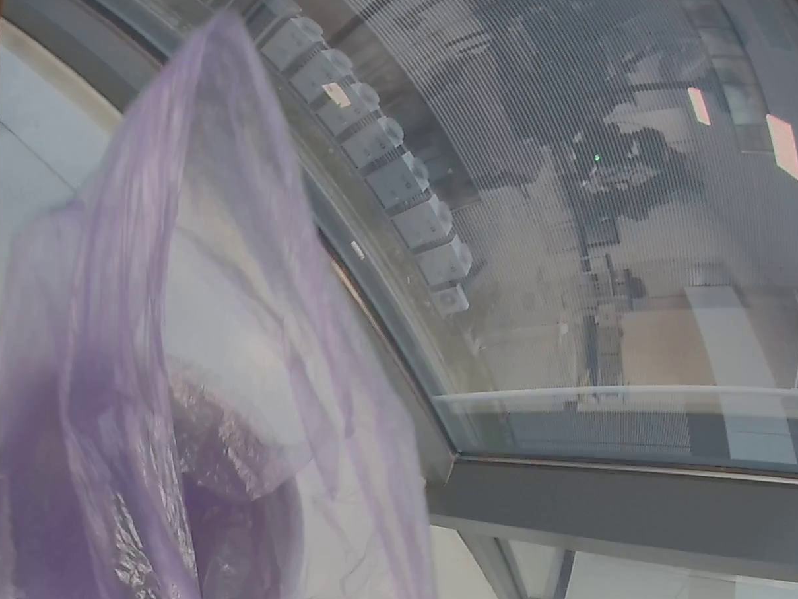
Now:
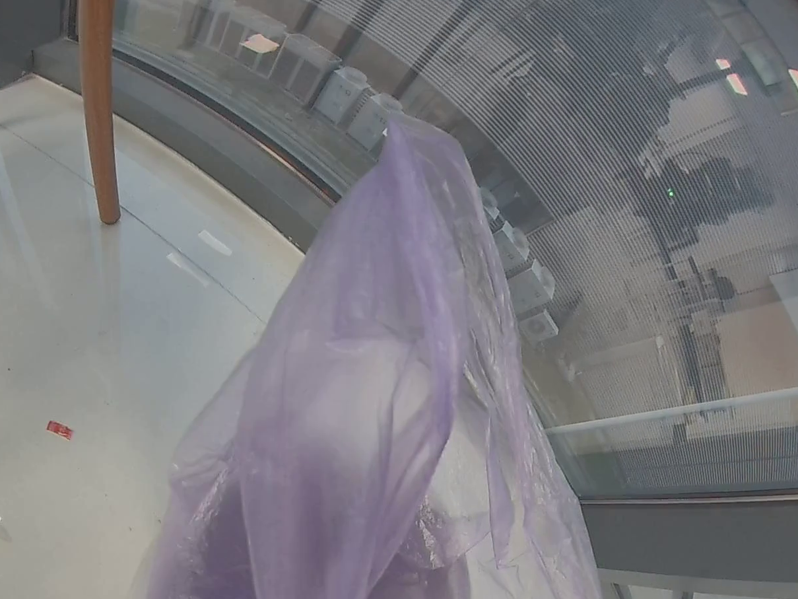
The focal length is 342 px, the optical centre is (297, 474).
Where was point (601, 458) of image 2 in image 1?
[492, 418]
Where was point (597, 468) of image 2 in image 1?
[487, 428]
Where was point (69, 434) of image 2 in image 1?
out of view
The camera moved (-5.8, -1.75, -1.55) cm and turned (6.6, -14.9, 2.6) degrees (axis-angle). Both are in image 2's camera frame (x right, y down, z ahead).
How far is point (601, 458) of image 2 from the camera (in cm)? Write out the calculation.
Same point in image 1: (492, 418)
Lens distortion: too large to triangulate
Estimated depth: about 50.7 cm
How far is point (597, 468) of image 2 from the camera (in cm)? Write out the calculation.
Same point in image 1: (487, 428)
Lens distortion: too large to triangulate
Estimated depth: about 52.8 cm
